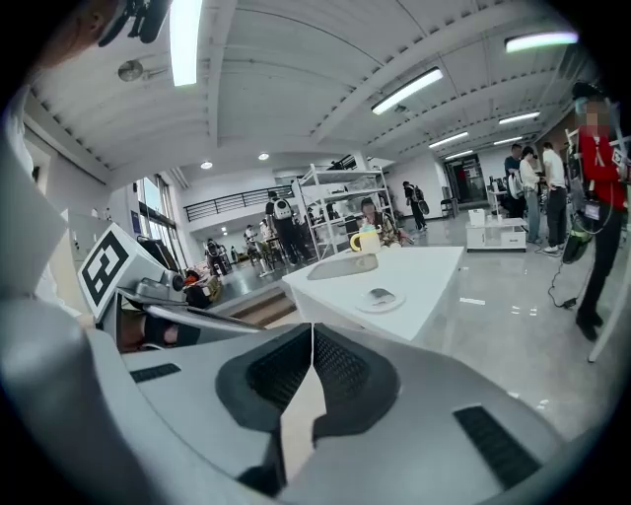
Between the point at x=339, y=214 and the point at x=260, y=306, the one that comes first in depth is the point at x=260, y=306.
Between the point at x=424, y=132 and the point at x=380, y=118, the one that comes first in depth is the point at x=380, y=118.
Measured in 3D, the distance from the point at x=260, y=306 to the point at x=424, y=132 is 5.77m.
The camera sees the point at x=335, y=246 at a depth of 2.45m.
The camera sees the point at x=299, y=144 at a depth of 2.69m.
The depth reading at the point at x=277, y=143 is 2.45m.
